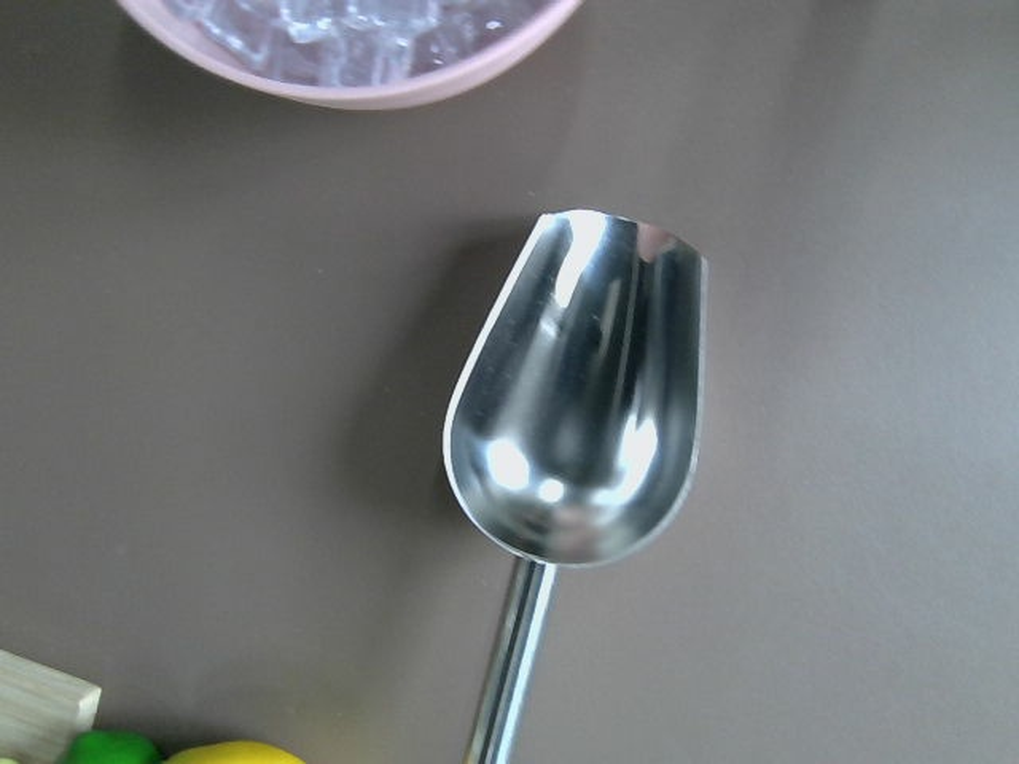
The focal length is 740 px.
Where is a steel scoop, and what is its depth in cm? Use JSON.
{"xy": [570, 428], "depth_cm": 30.2}
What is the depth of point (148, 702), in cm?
34.6
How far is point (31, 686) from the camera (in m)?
0.341
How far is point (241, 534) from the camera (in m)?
0.339
